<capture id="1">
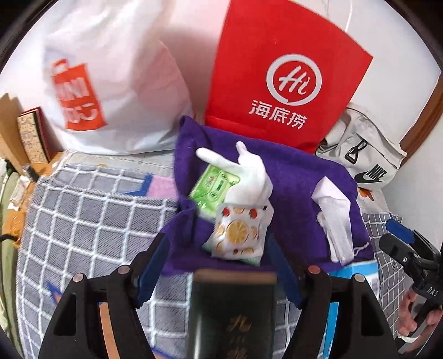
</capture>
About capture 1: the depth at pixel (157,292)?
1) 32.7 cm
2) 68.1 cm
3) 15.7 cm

3

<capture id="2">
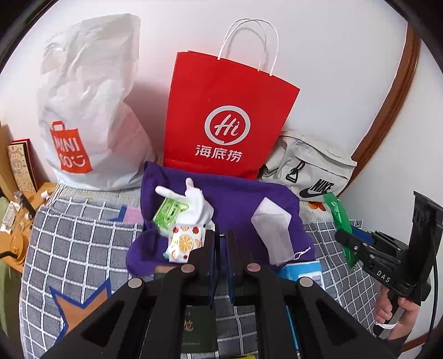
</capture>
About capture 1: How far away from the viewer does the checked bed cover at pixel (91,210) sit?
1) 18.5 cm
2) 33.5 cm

1

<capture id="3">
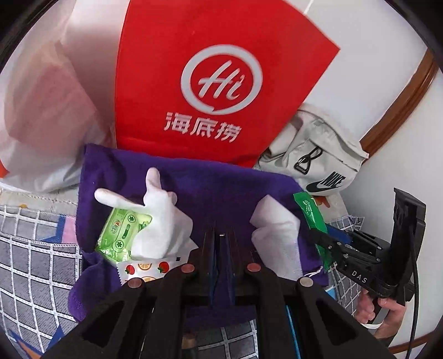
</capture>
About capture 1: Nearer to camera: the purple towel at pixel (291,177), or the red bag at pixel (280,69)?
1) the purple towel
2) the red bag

2

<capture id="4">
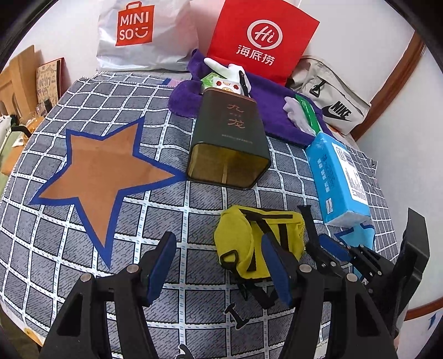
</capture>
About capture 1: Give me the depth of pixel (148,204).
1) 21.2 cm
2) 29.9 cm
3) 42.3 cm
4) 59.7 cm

1

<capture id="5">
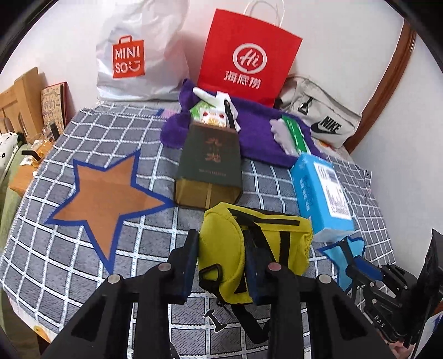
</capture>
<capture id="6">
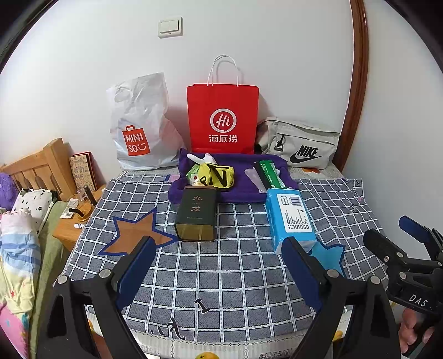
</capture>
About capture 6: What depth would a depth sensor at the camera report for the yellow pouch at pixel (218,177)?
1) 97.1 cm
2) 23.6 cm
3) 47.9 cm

3

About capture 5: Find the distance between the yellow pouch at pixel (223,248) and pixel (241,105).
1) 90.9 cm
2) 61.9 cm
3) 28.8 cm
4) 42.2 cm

4

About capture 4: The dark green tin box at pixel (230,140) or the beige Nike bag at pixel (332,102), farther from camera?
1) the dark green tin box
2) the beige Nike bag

2

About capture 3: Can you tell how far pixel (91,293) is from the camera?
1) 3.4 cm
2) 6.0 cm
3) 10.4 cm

3

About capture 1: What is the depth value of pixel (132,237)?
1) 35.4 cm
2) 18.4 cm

2

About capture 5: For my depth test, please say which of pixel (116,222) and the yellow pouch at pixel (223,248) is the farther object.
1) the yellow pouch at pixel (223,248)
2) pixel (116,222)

2

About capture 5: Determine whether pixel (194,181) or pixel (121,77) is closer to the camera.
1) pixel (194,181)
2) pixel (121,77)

1

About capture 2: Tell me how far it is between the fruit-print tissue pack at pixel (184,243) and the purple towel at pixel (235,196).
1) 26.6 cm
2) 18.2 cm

2

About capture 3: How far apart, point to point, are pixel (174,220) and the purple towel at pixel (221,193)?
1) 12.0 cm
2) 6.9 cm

1

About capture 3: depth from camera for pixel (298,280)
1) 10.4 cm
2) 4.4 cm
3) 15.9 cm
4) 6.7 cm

4

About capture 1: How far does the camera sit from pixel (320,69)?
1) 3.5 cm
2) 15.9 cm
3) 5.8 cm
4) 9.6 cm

2

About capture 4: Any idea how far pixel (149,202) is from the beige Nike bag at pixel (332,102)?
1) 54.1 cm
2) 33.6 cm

1

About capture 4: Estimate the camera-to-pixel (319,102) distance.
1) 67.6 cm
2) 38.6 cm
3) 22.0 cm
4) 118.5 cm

2

